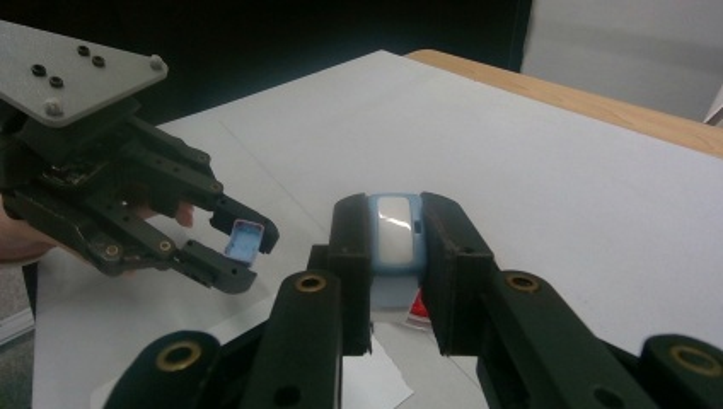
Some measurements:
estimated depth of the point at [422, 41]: 45.1 inches.
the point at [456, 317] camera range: 3.0 inches.
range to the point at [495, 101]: 16.9 inches.
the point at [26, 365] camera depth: 38.3 inches.
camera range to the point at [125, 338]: 9.2 inches.
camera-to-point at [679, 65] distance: 51.0 inches.
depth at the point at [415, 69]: 20.8 inches.
